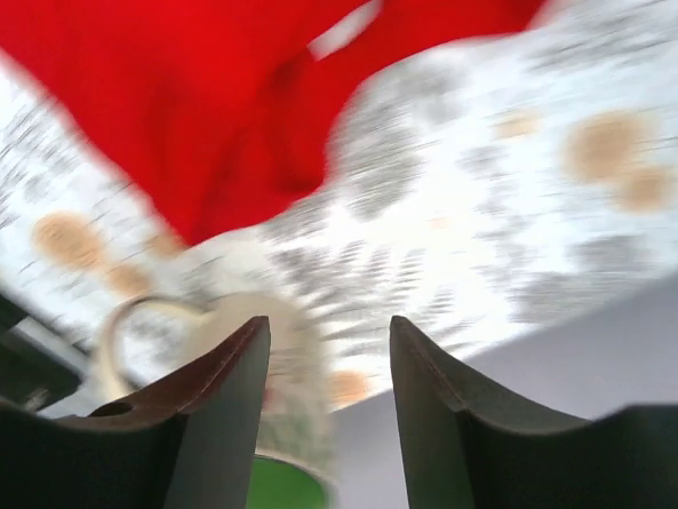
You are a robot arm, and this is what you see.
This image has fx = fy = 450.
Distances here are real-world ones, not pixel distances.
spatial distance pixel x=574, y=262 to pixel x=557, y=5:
16 centimeters
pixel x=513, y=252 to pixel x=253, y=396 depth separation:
16 centimeters
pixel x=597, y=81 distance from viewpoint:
23 centimeters
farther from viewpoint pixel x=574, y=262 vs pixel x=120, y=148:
pixel x=574, y=262
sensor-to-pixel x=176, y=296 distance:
30 centimeters
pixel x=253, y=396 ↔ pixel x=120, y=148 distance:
17 centimeters
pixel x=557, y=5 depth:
21 centimeters
